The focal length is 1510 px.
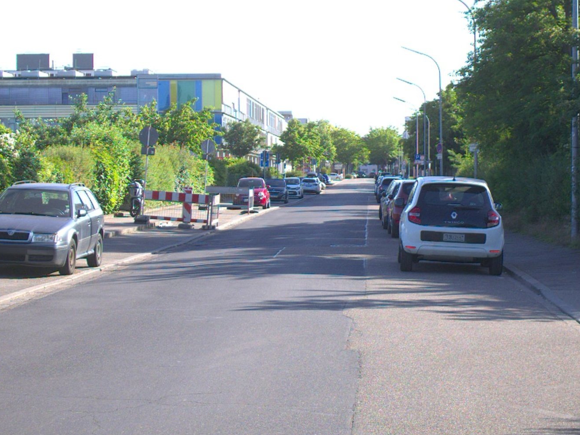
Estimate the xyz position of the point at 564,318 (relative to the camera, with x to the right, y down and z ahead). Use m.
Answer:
(3.19, 1.17, 17.58)

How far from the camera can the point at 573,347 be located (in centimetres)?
1411

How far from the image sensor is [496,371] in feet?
39.4

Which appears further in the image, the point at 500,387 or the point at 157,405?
the point at 500,387

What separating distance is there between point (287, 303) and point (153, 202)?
33.5 m

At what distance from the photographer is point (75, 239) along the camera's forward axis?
79.3 feet

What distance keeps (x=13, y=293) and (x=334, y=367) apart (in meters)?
8.70

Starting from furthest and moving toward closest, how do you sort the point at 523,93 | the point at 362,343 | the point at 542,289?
the point at 523,93
the point at 542,289
the point at 362,343

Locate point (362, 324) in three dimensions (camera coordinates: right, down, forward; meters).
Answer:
(0.75, 1.10, 15.69)

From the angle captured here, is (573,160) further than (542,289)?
Yes

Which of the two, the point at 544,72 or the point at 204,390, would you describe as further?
the point at 544,72

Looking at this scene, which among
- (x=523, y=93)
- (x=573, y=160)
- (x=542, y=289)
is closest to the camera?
(x=542, y=289)

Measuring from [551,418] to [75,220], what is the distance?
626 inches

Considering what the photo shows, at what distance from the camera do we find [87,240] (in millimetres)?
25021

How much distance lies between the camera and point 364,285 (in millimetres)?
21503

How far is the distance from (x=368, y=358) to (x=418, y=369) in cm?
76

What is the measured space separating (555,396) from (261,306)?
282 inches

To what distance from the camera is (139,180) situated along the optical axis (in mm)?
52343

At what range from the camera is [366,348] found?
527 inches

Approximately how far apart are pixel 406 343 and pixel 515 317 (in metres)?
3.76

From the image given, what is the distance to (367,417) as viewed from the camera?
9.44 m

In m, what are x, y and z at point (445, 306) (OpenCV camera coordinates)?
(1.92, 1.08, 18.60)

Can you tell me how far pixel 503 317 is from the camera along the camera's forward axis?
17197 mm
